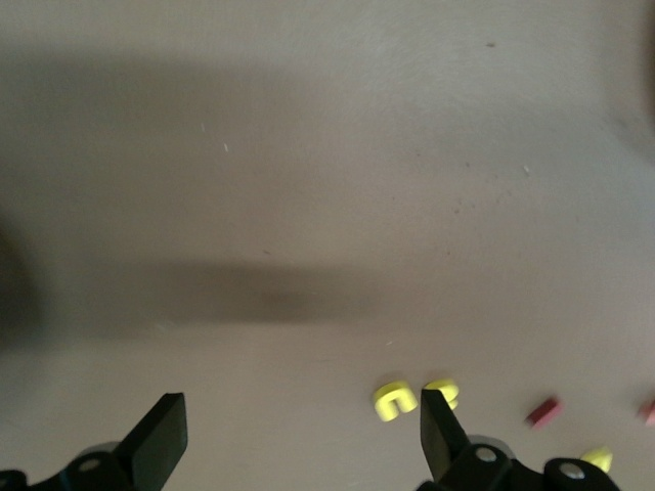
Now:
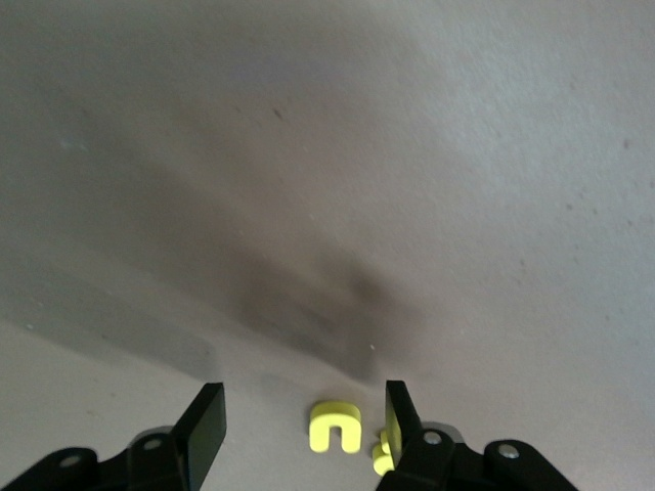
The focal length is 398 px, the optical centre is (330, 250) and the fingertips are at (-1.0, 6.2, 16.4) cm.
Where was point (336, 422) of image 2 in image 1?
[393, 397]
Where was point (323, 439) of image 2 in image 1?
[388, 411]
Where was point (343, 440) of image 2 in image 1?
[402, 405]
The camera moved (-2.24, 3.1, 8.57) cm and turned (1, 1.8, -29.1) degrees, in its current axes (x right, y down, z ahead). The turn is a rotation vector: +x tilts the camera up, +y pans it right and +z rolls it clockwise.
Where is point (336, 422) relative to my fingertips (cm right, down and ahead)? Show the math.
Same point in image 1: (393, 397)
Lens distortion: small
With the camera's turn undone = (393, 397) rotated by (-1, -1.8, 29.1) degrees = (300, 414)
Parallax in x = 300 - 336 = -36 px
Pixels from centre = 300 - 330 = -30 px
Depth = (focal length × move right - pixels from centre × move ahead) / parallax = (398 × (-2.24) - (-30) × 8.57) / (-36) = (-891.52 - (-257.1)) / (-36) = -634.42 / (-36) = 17.6 cm
Right of the camera = (x - centre x) × depth / focal length = (336 - 330) × 17.6 / 398 = 0.3 cm
Down from the camera = (y - centre y) × depth / focal length = (422 - 250) × 17.6 / 398 = 7.6 cm
From the fingertips = (right, down, depth) - fingertips = (0.3, 7.6, 17.6) - (-1.0, 6.2, 16.4) = (1.3, 1.4, 1.2) cm
Would the fingertips close on that exact spot? maybe
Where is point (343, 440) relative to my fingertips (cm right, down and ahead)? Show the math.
Same point in image 1: (402, 405)
Lens distortion: small
With the camera's turn undone = (402, 405) rotated by (-1, -1.8, 29.1) degrees = (304, 425)
Parallax in x = 304 - 343 = -39 px
Pixels from centre = 304 - 330 = -26 px
Depth = (focal length × move right - pixels from centre × move ahead) / parallax = (398 × (-2.24) - (-26) × 8.57) / (-39) = (-891.52 - (-222.82)) / (-39) = -668.7 / (-39) = 17.1 cm
Right of the camera = (x - centre x) × depth / focal length = (343 - 330) × 17.1 / 398 = 0.6 cm
Down from the camera = (y - centre y) × depth / focal length = (440 - 250) × 17.1 / 398 = 8.2 cm
From the fingertips = (right, down, depth) - fingertips = (0.6, 8.2, 17.1) - (-1.0, 6.2, 16.4) = (1.6, 2.0, 0.7) cm
Would the fingertips close on that exact spot? no
